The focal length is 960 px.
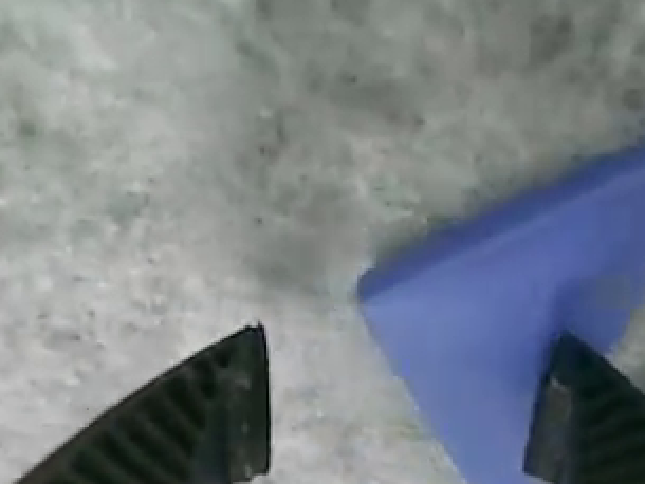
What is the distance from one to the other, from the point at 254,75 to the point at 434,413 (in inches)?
1.97

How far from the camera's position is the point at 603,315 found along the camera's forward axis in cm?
12.7

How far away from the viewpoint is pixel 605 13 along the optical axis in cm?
11.0

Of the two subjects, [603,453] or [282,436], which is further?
[282,436]

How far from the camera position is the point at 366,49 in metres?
0.11

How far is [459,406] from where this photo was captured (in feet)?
0.42

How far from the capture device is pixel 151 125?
12.0 centimetres

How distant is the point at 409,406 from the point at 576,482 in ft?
0.14

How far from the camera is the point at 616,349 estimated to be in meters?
0.13

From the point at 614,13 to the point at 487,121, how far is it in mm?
19

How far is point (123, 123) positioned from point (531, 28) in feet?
0.17

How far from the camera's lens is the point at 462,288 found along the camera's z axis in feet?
0.39

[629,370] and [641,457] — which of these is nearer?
[641,457]

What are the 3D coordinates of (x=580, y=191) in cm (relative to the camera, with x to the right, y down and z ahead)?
(3.2, -0.6, 11.7)

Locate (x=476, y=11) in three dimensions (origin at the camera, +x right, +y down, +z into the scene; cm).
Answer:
(1.8, -2.7, 11.1)

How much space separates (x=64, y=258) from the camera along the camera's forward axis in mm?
130

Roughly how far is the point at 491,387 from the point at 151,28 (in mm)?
63

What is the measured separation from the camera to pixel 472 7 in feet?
0.36

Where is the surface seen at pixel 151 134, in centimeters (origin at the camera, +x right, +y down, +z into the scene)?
(-2.2, -1.4, 12.1)

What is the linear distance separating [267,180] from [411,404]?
0.134 feet
